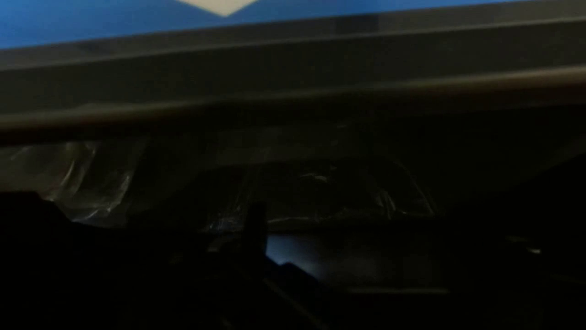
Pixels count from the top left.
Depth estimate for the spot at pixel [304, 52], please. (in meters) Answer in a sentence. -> The distance from the camera to the spot at pixel [304, 52] is 0.096 meters.
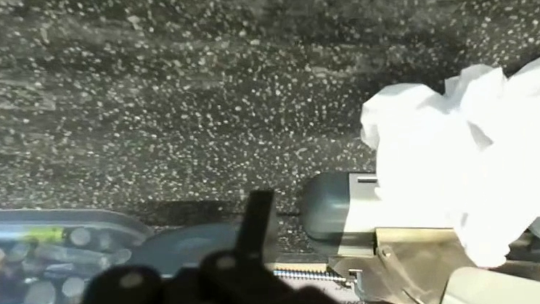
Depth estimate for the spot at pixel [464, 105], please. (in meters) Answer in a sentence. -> The distance from the camera to the spot at pixel [464, 105] is 0.214 meters.
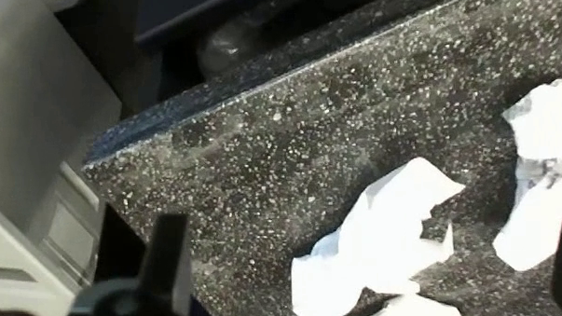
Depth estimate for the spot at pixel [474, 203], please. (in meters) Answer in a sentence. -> The distance from the camera to the spot at pixel [474, 203] is 0.476 meters.
